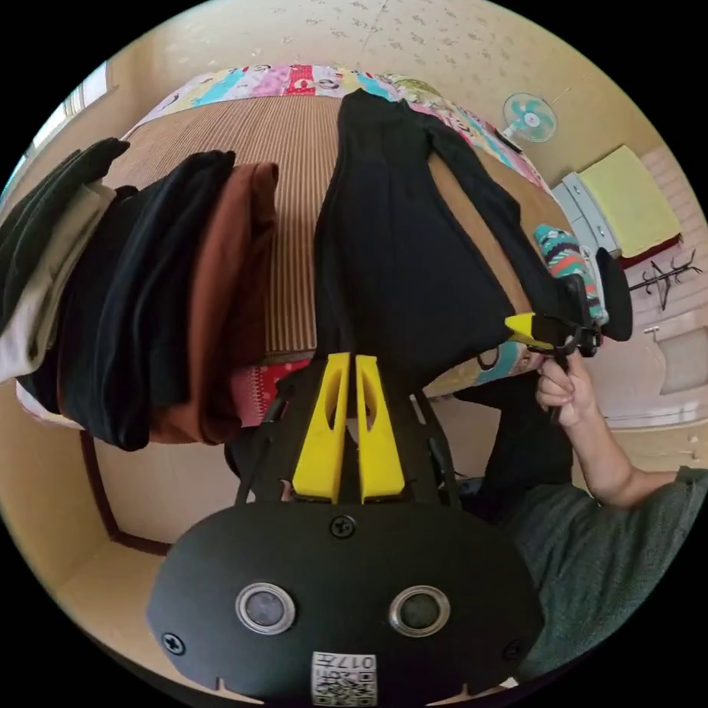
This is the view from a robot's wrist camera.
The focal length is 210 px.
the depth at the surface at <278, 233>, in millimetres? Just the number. 304
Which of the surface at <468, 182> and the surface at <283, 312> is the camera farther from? surface at <468, 182>
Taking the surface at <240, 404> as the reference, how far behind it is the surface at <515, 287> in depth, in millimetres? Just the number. 183
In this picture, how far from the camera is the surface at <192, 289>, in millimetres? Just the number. 164
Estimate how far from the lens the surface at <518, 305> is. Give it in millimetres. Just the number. 430
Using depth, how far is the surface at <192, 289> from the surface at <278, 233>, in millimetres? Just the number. 196
